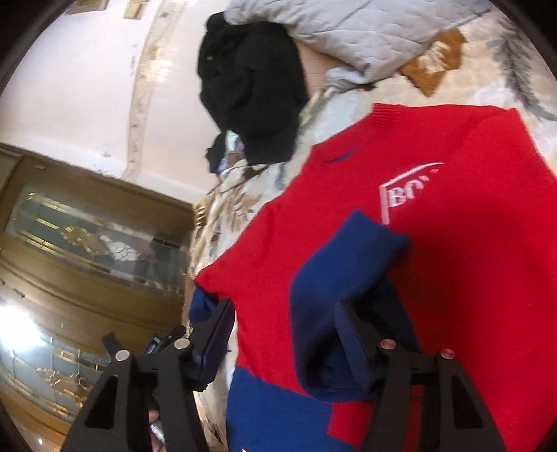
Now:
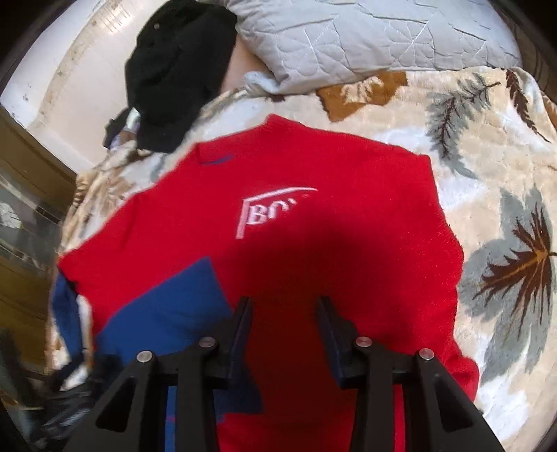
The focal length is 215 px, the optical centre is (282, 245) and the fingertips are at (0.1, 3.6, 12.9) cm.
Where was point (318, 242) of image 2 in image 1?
[457, 214]
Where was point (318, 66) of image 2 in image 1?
[388, 47]
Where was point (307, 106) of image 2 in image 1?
[399, 87]
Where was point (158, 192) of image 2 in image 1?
[290, 197]
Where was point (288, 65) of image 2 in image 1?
[364, 54]
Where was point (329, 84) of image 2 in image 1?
[406, 61]
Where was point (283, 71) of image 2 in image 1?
[363, 61]
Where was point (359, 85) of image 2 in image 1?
[430, 54]
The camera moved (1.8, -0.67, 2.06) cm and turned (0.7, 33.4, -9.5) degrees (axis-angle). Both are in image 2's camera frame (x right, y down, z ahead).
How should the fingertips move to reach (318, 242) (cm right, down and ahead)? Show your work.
Same point in image 1: (457, 214)
Lens distortion: too large to triangulate
Estimated depth ≈ 12.9 cm
Right of the camera = (x − centre x) × depth / focal length = (318 − 282) × 12.9 / 215 = 2.2 cm
Down from the camera = (y − centre y) × depth / focal length = (242 − 245) × 12.9 / 215 = -0.2 cm
From the fingertips = (right, down, depth) − fingertips = (2.2, -0.2, 12.9) − (0.1, 3.6, 12.9) = (2.1, -3.8, 0.0) cm
Between the fingers? no
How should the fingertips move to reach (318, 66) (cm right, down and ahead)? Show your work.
Same point in image 1: (388, 47)
Lens distortion: too large to triangulate
Estimated depth ≈ 18.4 cm
Right of the camera ≈ 4.2 cm
Down from the camera ≈ -21.1 cm
From the fingertips = (right, down, depth) − fingertips = (4.2, -21.1, 18.4) − (0.1, 3.6, 12.9) = (4.1, -24.7, 5.5) cm
Between the fingers? no
